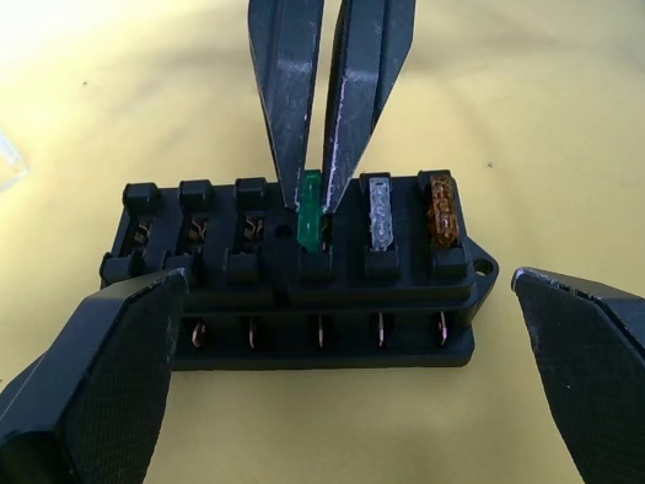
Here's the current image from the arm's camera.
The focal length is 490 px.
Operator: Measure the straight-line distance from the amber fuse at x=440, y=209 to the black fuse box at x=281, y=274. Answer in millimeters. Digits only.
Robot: 39
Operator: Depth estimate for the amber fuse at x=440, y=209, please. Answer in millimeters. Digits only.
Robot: 112
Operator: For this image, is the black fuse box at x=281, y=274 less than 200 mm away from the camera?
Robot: Yes
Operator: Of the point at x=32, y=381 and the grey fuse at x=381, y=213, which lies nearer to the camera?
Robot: point at x=32, y=381
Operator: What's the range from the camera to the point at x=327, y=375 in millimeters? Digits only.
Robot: 126
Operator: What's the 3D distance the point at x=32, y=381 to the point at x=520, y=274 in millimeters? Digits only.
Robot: 88
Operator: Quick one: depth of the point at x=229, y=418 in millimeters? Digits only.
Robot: 121
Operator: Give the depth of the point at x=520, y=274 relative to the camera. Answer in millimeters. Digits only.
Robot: 99
